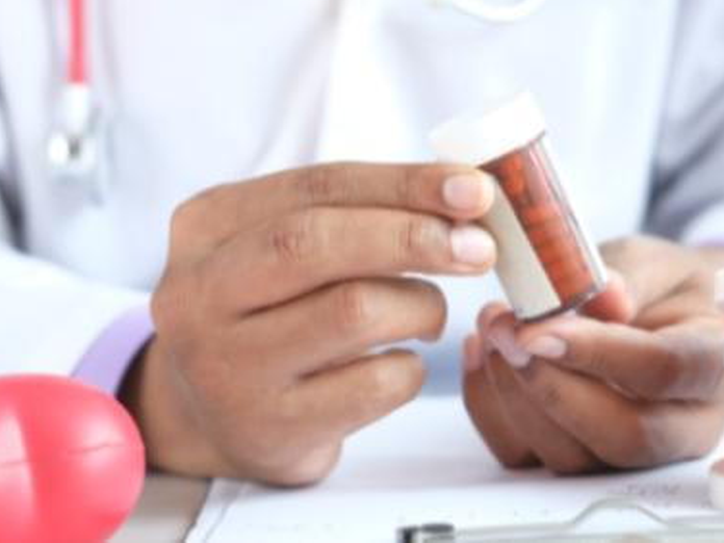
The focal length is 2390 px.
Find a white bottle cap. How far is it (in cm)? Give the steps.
Pixel: (490, 131)
Edges: (434, 151), (542, 116)
Apparent size = sqrt((542 - 434)**2 + (151 - 116)**2) = 114 px
True size ~ 3.7 cm
Depth = focal length * true size / apparent size = 2390 * 3.7 / 114 = 77.6 cm
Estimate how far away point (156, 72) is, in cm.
106.7
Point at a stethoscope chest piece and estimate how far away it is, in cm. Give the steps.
Pixel: (77, 145)
Edges: (72, 83), (93, 203)
Apparent size = sqrt((93 - 72)**2 + (203 - 83)**2) = 122 px
True size ~ 5.3 cm
Depth = focal length * true size / apparent size = 2390 * 5.3 / 122 = 103.8 cm
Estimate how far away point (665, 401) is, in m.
0.883
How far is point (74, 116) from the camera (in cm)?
103.7
